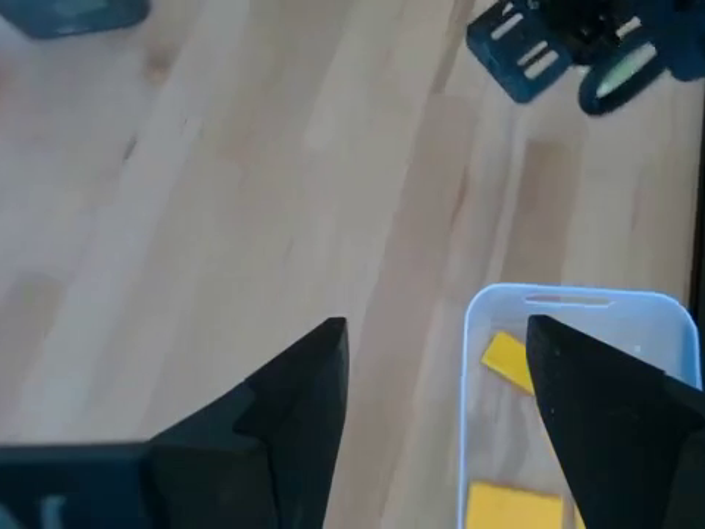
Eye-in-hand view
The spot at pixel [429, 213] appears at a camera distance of 15.3 inches.
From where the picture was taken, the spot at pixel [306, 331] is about 14.6 inches away.
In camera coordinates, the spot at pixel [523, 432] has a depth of 13.1 inches.
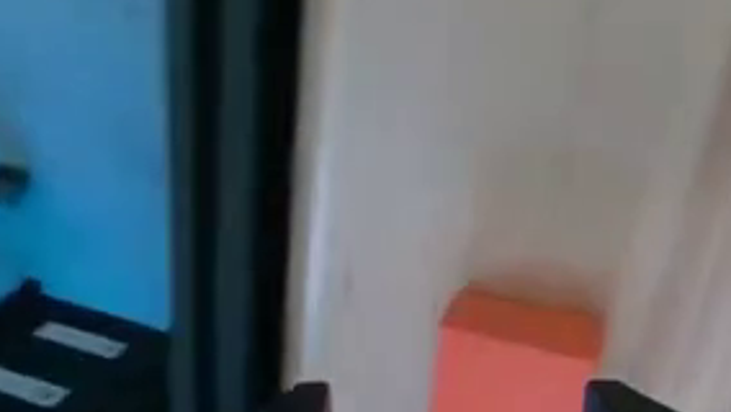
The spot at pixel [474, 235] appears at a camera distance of 6.1 inches.
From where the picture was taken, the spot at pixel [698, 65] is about 5.1 inches away.
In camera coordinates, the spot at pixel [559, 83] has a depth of 5.5 inches.
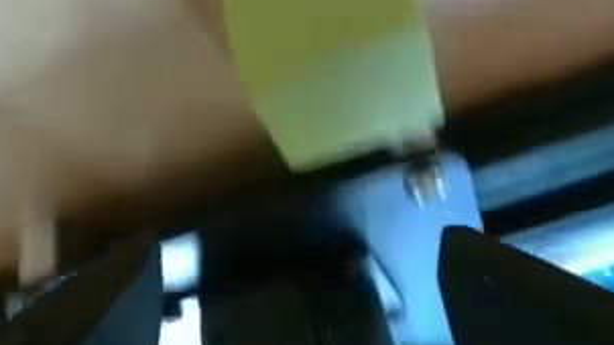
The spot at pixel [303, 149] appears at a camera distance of 4.5 inches.
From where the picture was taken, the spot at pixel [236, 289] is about 6.7 inches away.
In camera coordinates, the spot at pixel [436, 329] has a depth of 10.0 inches.
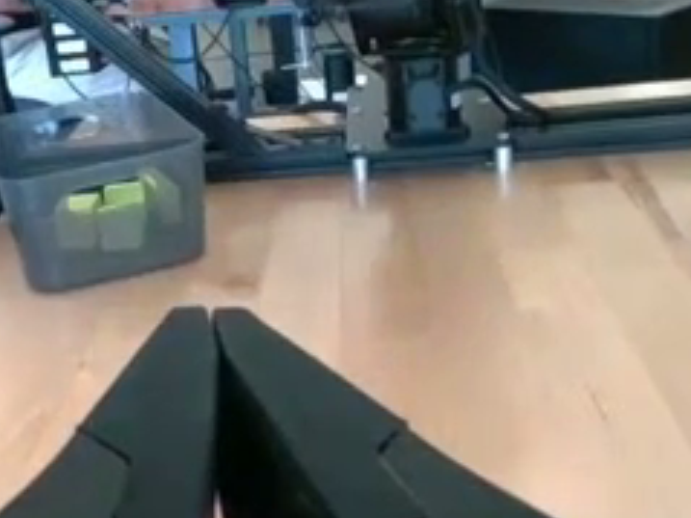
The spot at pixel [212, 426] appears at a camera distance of 3.0 inches.
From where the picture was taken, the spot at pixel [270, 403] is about 3.5 inches away.
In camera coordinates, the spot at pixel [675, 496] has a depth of 15.7 inches.
